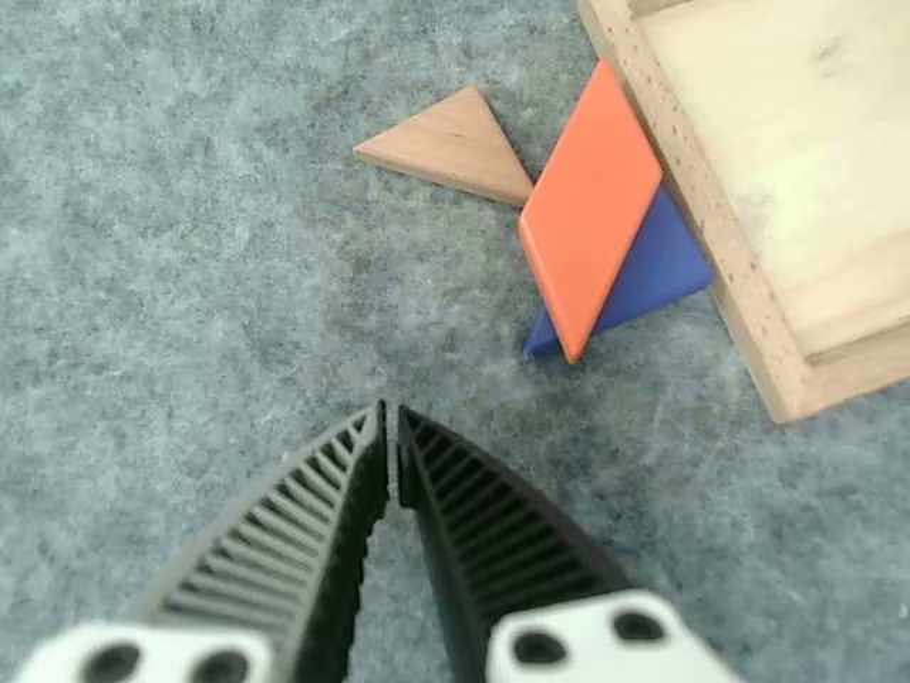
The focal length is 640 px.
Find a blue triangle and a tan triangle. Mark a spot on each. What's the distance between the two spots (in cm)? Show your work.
Blue triangle: at (664, 269), depth ≈ 13.5 cm
Tan triangle: at (452, 145), depth ≈ 14.3 cm
Difference across the image ≈ 5.2 cm
Depth difference = 14.3 - 13.5 = 0.8 cm
Total distance = √(difference across the image² + depth difference²) = √(5.2² + 0.8²) = 5.3 cm
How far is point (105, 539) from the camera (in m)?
0.13
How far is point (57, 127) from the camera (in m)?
0.15
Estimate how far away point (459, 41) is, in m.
0.15
